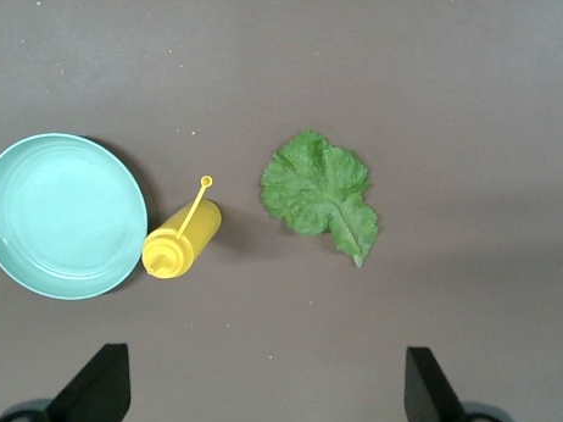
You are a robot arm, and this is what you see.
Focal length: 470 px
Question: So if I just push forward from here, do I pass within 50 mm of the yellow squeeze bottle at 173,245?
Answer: no

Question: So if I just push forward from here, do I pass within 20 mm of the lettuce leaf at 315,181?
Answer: no

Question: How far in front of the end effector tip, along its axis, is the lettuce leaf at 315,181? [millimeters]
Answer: Around 384 mm to go.

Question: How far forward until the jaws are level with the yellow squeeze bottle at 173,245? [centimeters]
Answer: About 24.9 cm along the axis.

